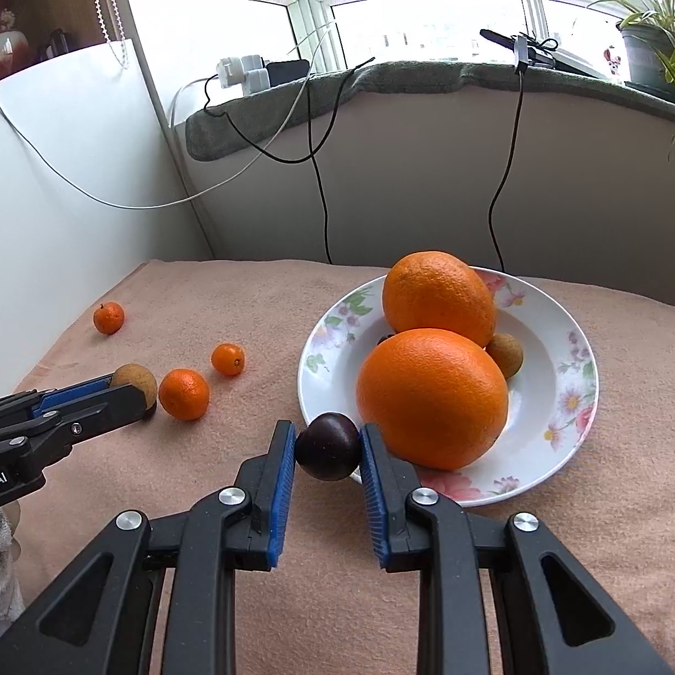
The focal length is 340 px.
Please give distance of the white flowered plate at (578, 377) from the dark plum at (327, 448). Answer in millimeters.
Answer: approx. 151 mm
Would you mind estimating how wide the dark plum at (327, 448) is in millimeters?
Answer: approx. 24 mm
